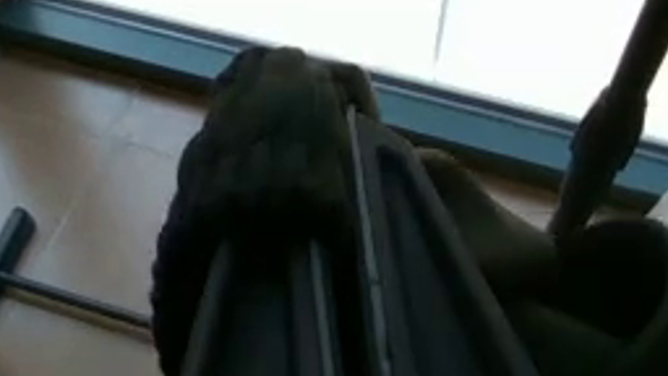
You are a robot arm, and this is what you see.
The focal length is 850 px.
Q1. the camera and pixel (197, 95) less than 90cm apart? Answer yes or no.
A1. no

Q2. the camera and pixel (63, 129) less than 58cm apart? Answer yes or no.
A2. no

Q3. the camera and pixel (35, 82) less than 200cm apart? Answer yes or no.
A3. yes

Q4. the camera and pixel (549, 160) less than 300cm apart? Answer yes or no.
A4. yes

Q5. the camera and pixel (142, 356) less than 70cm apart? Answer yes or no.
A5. no

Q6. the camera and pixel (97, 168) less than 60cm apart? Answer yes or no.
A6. no

